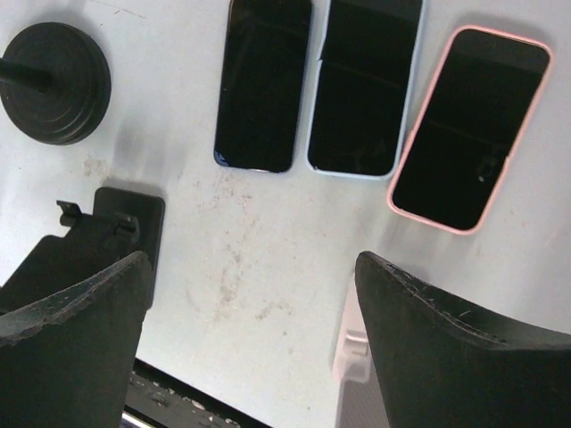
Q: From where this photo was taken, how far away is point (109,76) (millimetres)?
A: 343
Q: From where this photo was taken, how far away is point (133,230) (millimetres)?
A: 303
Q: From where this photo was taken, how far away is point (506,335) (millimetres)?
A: 73
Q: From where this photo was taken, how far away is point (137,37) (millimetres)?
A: 338
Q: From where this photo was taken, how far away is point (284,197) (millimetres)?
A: 340
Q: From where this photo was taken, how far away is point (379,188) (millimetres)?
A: 329
